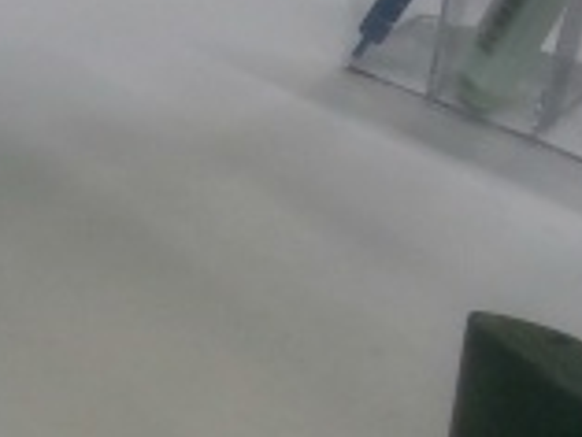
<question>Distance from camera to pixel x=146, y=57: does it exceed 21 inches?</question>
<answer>no</answer>
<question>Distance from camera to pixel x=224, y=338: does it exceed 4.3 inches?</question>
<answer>yes</answer>
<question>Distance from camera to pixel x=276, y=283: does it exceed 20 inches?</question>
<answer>no</answer>
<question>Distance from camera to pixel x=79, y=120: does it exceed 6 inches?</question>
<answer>yes</answer>
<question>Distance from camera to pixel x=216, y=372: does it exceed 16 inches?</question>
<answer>no</answer>
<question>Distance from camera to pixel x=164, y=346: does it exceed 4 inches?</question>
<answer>yes</answer>
